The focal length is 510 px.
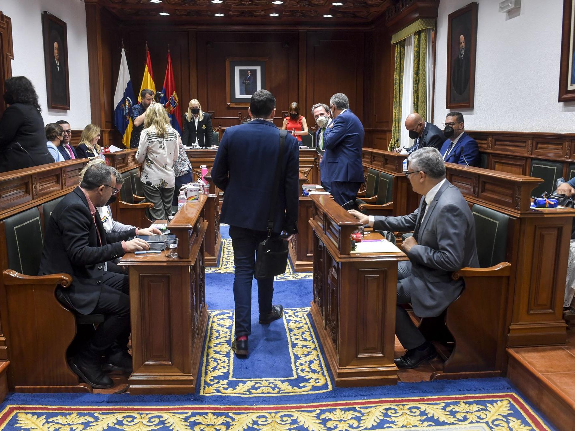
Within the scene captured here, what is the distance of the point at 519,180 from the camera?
2586mm

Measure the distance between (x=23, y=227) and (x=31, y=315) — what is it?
0.45 m

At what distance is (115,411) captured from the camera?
2.41 meters

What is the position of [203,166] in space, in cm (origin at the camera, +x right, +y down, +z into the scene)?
(-76, -45, 460)

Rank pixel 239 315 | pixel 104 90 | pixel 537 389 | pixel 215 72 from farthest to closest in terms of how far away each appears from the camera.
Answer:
pixel 215 72 → pixel 104 90 → pixel 239 315 → pixel 537 389

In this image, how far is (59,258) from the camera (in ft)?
8.35

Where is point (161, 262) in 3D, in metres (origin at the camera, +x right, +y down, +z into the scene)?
(-0.61, 0.23, 2.48)

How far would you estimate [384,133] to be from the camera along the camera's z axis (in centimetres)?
906

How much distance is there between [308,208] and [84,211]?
2646 millimetres

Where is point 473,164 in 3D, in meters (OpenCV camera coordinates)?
(1.86, -0.51, 5.07)

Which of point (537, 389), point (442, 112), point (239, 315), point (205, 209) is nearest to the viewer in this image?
point (537, 389)

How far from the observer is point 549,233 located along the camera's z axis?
2.67 meters

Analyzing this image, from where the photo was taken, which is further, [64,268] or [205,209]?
[205,209]

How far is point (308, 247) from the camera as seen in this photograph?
4.80 meters

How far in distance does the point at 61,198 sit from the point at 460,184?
2.43m

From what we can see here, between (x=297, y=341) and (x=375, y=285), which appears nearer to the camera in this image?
(x=375, y=285)

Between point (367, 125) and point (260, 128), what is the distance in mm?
7353

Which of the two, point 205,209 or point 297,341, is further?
point 205,209

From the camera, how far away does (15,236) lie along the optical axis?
254 centimetres

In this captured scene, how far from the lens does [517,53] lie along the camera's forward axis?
5.06 metres

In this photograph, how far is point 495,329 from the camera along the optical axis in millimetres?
2719

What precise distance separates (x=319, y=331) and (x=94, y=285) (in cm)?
142

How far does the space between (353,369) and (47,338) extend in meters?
1.55
